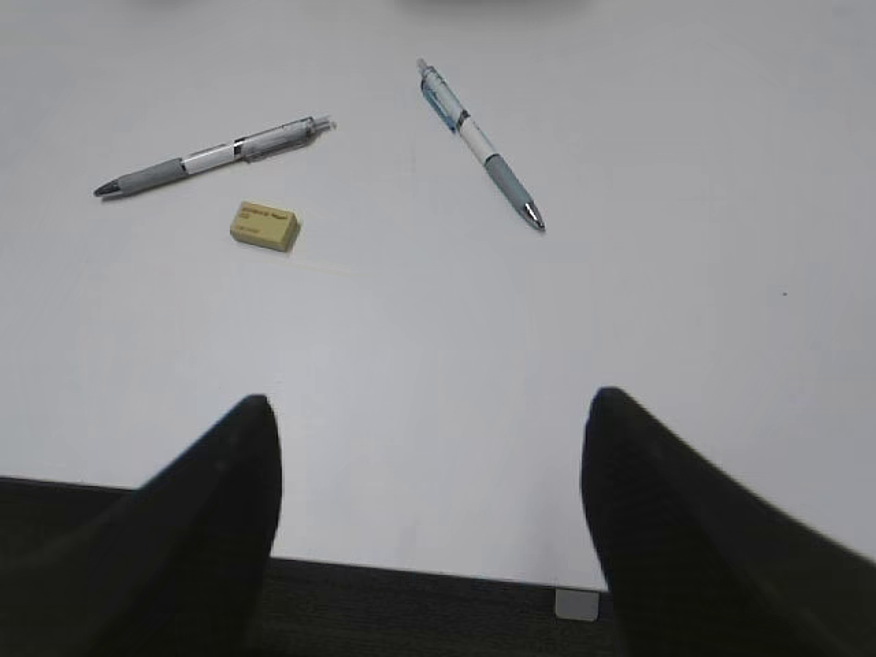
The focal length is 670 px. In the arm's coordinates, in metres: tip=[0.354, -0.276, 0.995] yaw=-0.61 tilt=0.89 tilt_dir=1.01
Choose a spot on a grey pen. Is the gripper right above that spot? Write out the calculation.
Grey pen: at (212, 153)
Going straight down, the gripper lands at: (456, 564)
Offset right in the image ~ -0.140 m
Offset up in the image ~ 0.233 m
Image right, in the arm's axes = (cos(yaw), sin(yaw)) = (cos(-0.61), sin(-0.61)) = (0.820, -0.573)
Image up, in the arm's axes = (-sin(yaw), cos(yaw)) = (0.573, 0.820)
Move = offset right * image right + offset up * image up = -0.140 * (0.820, -0.573) + 0.233 * (0.573, 0.820) = (0.019, 0.271) m
New position = tip + move = (0.354, -0.276) + (0.019, 0.271) = (0.373, -0.005) m
Distance to move = sqrt(0.019**2 + 0.271**2) = 0.272 m
Lined up (within 0.02 m)? 0.272 >= 0.02, so no
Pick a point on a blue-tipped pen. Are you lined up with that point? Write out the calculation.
Blue-tipped pen: at (479, 141)
Going straight down, the gripper lands at: (456, 564)
Offset right in the image ~ 0.021 m
Offset up in the image ~ 0.238 m
Image right, in the arm's axes = (cos(yaw), sin(yaw)) = (cos(-0.61), sin(-0.61)) = (0.820, -0.573)
Image up, in the arm's axes = (-sin(yaw), cos(yaw)) = (0.573, 0.820)
Move = offset right * image right + offset up * image up = 0.021 * (0.820, -0.573) + 0.238 * (0.573, 0.820) = (0.154, 0.183) m
New position = tip + move = (0.354, -0.276) + (0.154, 0.183) = (0.508, -0.093) m
Distance to move = sqrt(0.154**2 + 0.183**2) = 0.239 m
Lined up (within 0.02 m)? 0.239 >= 0.02, so no
